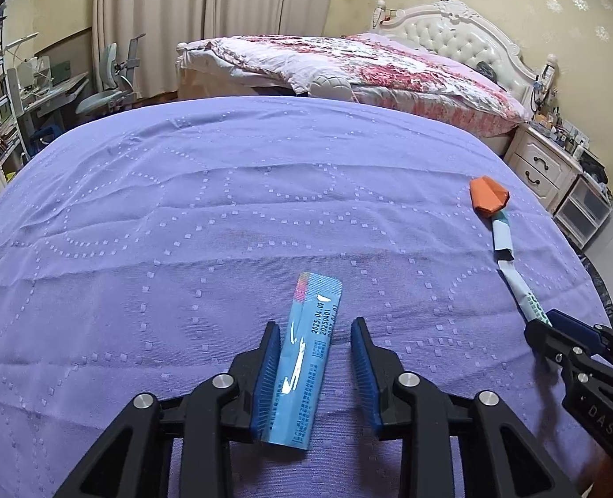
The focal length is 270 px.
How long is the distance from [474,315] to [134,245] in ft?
0.71

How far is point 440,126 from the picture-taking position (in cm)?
37.2

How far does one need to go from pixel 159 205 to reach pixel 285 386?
15.1cm

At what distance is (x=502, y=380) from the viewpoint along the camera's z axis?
0.11m

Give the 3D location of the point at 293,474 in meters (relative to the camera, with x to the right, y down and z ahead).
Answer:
(-0.006, 0.090, 0.080)

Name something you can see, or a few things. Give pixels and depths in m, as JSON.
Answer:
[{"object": "blue sachet", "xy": [307, 364], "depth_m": 0.107}, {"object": "purple cloth", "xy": [179, 230], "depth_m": 0.160}]

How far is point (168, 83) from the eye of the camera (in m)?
2.04

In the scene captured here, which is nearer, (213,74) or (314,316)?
(314,316)

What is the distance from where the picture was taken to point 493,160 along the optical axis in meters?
0.32

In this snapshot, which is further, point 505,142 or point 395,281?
point 505,142

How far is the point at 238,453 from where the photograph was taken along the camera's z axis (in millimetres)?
84

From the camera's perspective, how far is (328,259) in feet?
0.51

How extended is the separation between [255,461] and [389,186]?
8.43 inches

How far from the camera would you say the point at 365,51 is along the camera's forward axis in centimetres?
116.9

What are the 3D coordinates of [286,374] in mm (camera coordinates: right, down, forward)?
(-9, 51, 103)

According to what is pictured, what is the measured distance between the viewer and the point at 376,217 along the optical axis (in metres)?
0.19

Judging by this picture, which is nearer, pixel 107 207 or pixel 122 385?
pixel 122 385

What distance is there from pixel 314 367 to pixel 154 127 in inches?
12.30
